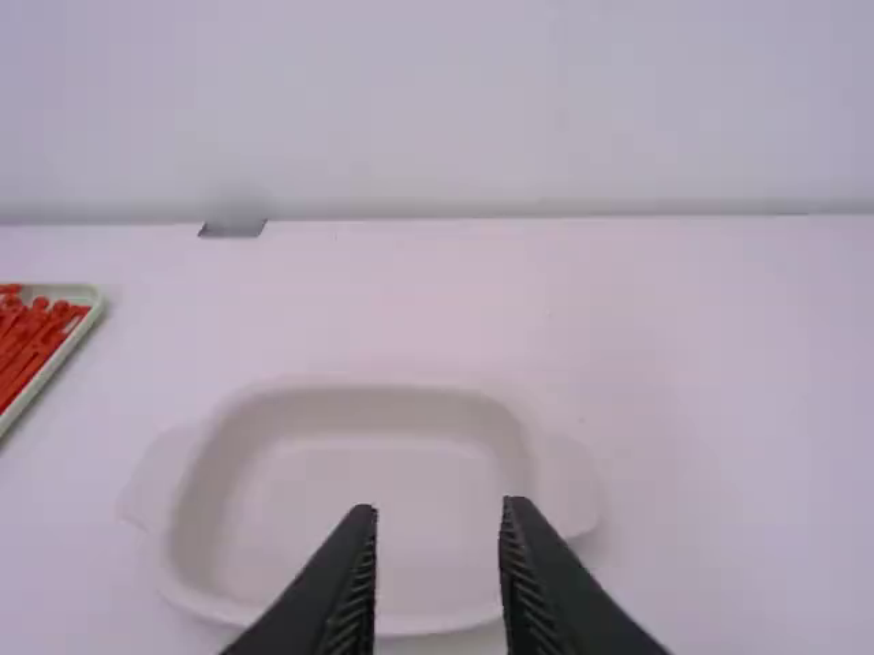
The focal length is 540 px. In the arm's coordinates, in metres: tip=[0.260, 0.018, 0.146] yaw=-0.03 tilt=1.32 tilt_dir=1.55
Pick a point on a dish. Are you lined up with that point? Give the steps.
Dish: at (357, 476)
Spot straight below the gripper: below the picture
Error right in the picture: about -0.056 m
Error up in the picture: about 0.139 m
Picture right, in the arm's axes = (cos(yaw), sin(yaw)) = (cos(-0.03), sin(-0.03)) = (1.000, -0.030)
Picture up, in the arm's axes = (-sin(yaw), cos(yaw)) = (0.030, 1.000)
Move = error right * picture right + error up * picture up = -0.056 * (1.000, -0.030) + 0.139 * (0.030, 1.000) = (-0.052, 0.141) m
New position = tip + move = (0.260, 0.018) + (-0.052, 0.141) = (0.208, 0.159) m
Distance to move = sqrt((-0.052)^2 + 0.141^2) = 0.150 m
Lined up (within 0.02 m)? 0.150 >= 0.02, so no
